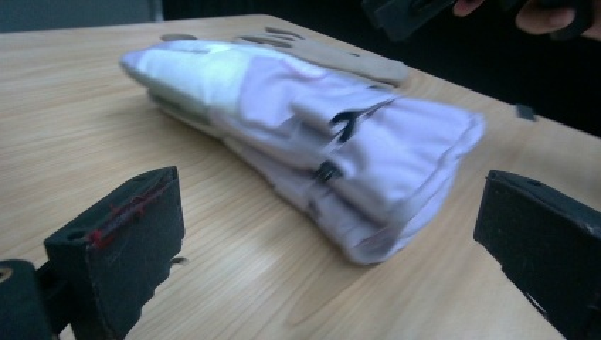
Along the camera's viewing axis, the point at x=233, y=102 is 184 mm out.
The photo places the point at x=149, y=274 at a depth of 71 mm.
Between the point at x=294, y=278 and the point at x=91, y=109, the greater distance from the camera belongs to the point at x=91, y=109.
The camera sees the point at x=299, y=123 at a depth of 166 mm.
From the viewpoint of this photo, the point at x=107, y=250 is 57 mm away.
